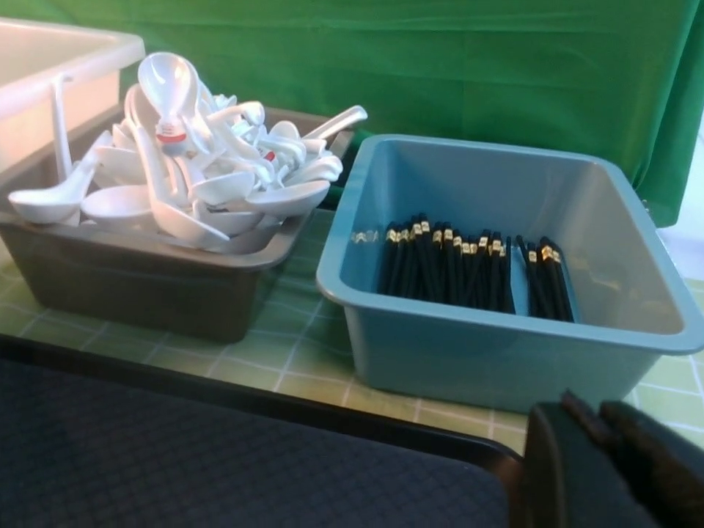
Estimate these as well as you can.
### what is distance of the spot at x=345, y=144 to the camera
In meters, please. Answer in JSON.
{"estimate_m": 0.608}

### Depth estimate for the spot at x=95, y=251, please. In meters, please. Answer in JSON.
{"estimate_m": 0.438}

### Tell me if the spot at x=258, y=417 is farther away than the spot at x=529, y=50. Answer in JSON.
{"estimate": false}

